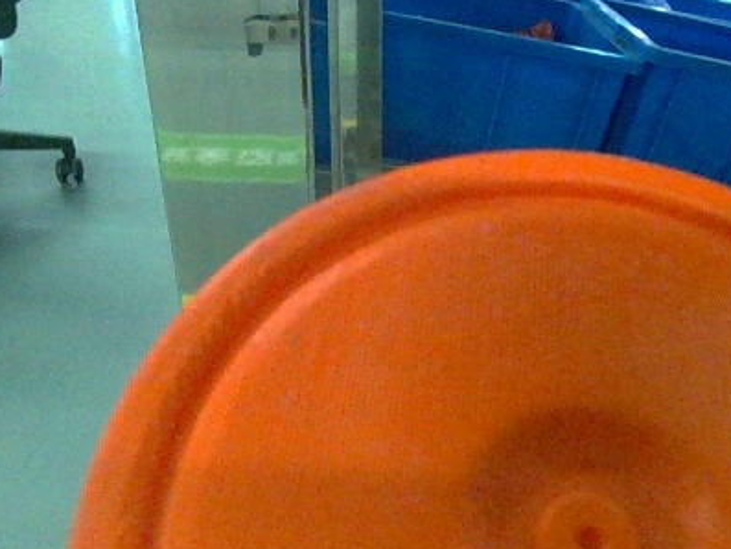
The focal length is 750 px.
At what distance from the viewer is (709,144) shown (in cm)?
86.1

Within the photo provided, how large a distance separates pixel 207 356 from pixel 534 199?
0.139 ft

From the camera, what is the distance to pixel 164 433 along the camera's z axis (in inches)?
3.13

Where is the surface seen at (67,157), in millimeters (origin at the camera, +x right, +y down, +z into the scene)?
(-648, -254, 1639)

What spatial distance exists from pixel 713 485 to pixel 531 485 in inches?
0.75

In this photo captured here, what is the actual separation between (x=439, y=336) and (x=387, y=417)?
1.1 centimetres

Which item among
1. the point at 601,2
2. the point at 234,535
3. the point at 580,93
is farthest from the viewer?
the point at 601,2

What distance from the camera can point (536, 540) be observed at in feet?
0.248

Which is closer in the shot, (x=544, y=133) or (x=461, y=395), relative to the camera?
(x=461, y=395)

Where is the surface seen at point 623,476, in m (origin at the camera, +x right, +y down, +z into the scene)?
(0.028, 0.022, 0.079)

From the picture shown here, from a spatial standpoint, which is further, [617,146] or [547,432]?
[617,146]

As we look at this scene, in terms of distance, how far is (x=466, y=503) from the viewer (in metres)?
0.076

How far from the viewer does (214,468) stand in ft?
0.255

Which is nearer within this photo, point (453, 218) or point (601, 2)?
point (453, 218)

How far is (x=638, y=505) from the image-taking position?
7.8 centimetres

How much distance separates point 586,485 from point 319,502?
0.029m

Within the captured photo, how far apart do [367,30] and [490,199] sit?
22.85 inches

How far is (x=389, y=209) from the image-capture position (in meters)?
0.089

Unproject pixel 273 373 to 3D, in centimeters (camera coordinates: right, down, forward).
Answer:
(-1.0, 1.1, 8.2)

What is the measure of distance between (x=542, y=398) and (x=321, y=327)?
26 millimetres

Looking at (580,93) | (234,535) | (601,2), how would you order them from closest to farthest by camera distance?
(234,535)
(580,93)
(601,2)

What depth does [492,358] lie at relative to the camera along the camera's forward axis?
81 mm

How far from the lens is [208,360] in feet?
0.273
